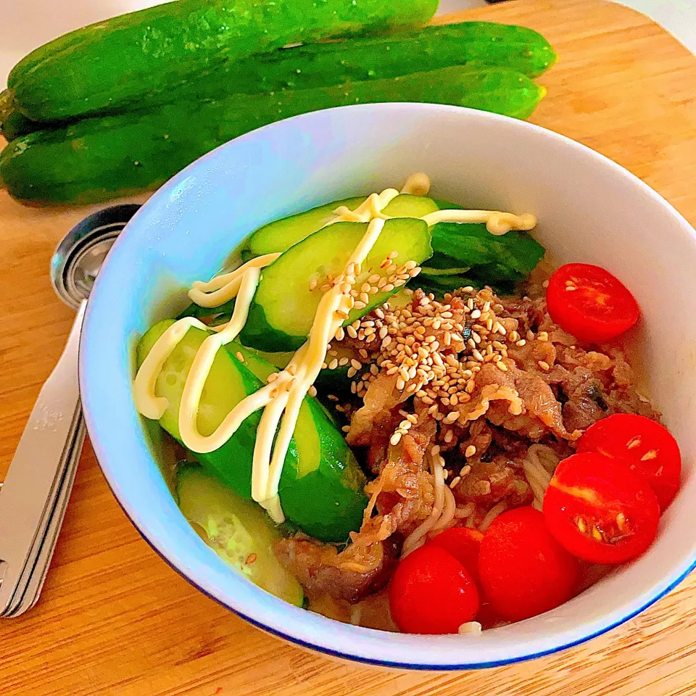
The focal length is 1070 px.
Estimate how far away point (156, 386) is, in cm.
24.7
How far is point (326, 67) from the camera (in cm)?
34.6
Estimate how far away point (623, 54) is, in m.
0.383
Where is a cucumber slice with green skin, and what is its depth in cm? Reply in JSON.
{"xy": [309, 452], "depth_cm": 24.1}
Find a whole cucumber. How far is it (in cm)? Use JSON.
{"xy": [348, 65], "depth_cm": 34.5}
